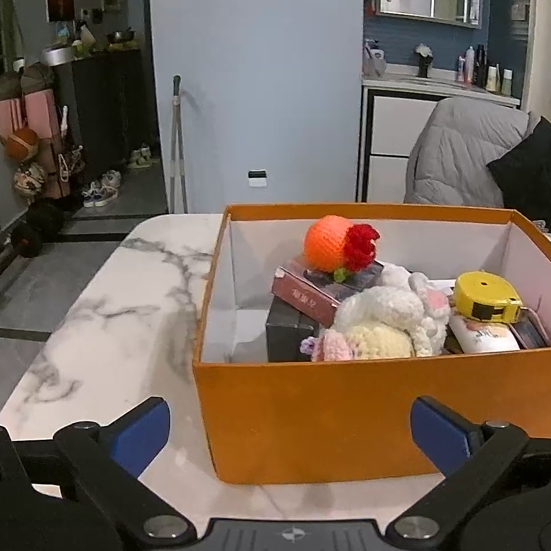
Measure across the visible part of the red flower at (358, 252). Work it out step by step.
Physical size: about 2.9 cm
Opposite edges: (355, 271), (365, 224)
Size in the image = sqrt((365 - 355)^2 + (271 - 224)^2) = 48 px
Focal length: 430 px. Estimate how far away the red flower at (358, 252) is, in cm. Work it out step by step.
Depth = focal length * physical size / size in the image = 430 * 2.9 / 48 = 26.0 cm
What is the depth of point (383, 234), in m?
0.35
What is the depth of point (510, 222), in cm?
34.4
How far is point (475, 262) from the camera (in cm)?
36.3
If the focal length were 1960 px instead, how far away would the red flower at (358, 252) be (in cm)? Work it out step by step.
Depth = focal length * physical size / size in the image = 1960 * 2.9 / 48 = 118.4 cm
